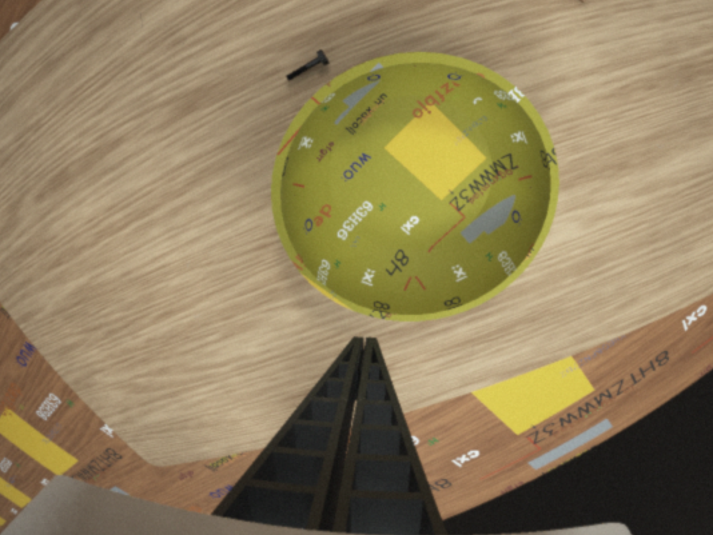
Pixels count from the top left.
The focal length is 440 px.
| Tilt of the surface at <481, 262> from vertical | 31 degrees |
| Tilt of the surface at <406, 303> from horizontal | 81 degrees |
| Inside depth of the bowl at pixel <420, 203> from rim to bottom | 3.0 centimetres |
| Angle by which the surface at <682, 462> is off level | 90 degrees |
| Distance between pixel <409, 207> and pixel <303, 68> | 7.9 centimetres |
